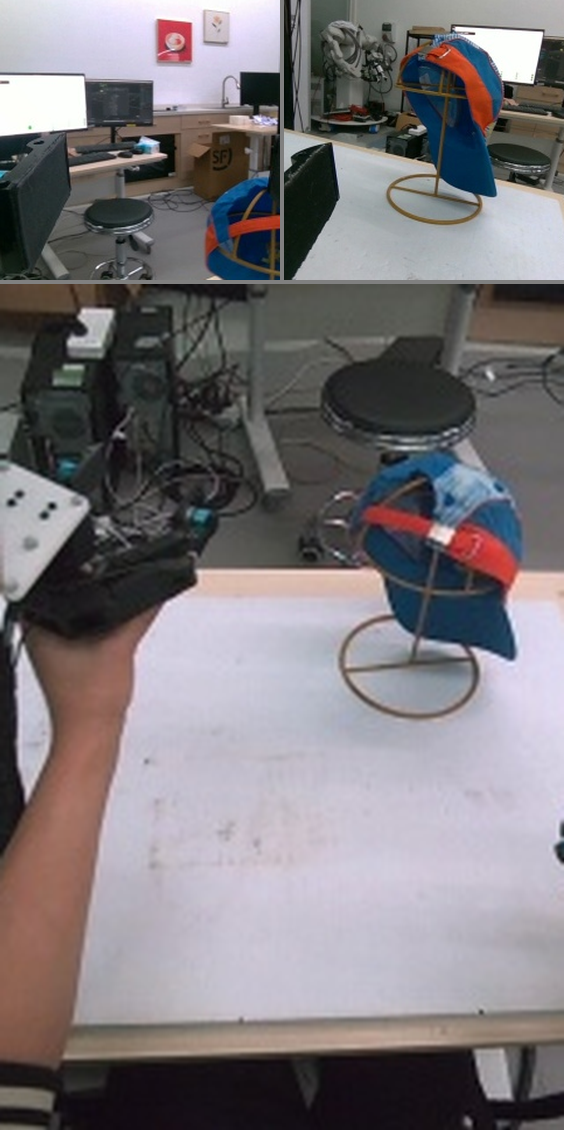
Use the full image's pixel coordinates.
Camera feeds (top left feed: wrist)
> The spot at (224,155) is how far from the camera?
Roughly 99.2 in
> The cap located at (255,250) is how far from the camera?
Roughly 12.6 in
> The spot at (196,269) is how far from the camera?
Roughly 61.9 in
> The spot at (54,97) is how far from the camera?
Roughly 63.8 in
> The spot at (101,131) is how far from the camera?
Roughly 99.7 in
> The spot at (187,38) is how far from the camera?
Roughly 133.2 in
